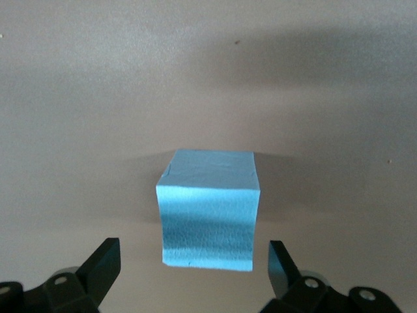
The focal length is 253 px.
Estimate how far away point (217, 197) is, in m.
0.135
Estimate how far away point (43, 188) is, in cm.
21.8
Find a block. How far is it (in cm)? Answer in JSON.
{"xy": [208, 218], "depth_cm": 14.1}
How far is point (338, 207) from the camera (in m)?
0.199
